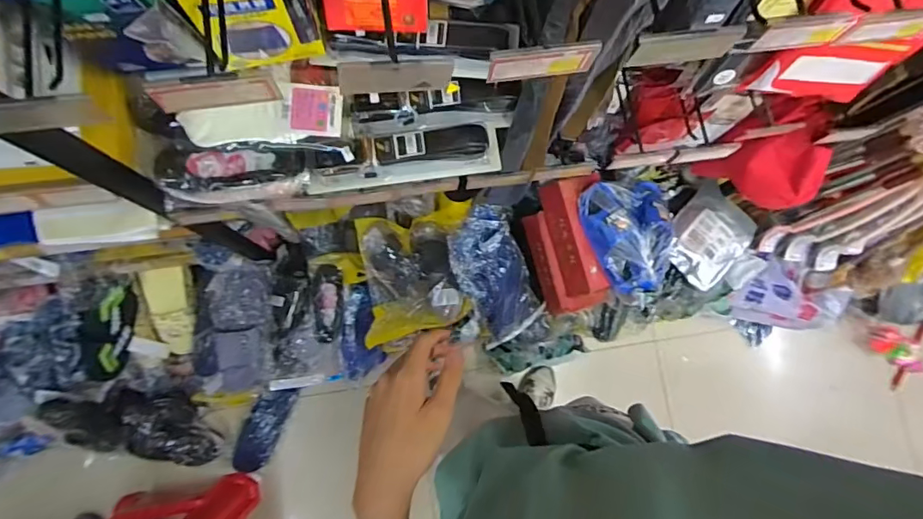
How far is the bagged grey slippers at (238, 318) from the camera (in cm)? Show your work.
Opposite edges: (240, 262), (245, 390)
Actual size ≈ 30.7 cm
Apparent size = √((245 - 240)² + (390 - 262)²) = 128 px
Focal length ≈ 500 px
Depth = focal length · actual size / apparent size = 500 · 30.7 / 128 = 119.9 cm
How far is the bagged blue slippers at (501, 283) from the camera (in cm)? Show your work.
Opposite edges: (471, 210), (515, 336)
Actual size ≈ 34.8 cm
Apparent size = √((515 - 471)² + (336 - 210)²) = 133 px
Depth = focal length · actual size / apparent size = 500 · 34.8 / 133 = 130.8 cm
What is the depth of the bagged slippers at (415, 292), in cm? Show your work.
Opposite edges: (382, 219), (382, 347)
Actual size ≈ 32.3 cm
Apparent size = 347 - 219 = 128 px
Depth = focal length · actual size / apparent size = 500 · 32.3 / 128 = 126.2 cm
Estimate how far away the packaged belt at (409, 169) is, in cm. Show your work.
Opposite edges: (310, 178), (499, 152)
Actual size ≈ 28.7 cm
Apparent size = √((499 - 310)² + (178 - 152)²) = 191 px
Depth = focal length · actual size / apparent size = 500 · 28.7 / 191 = 75.1 cm
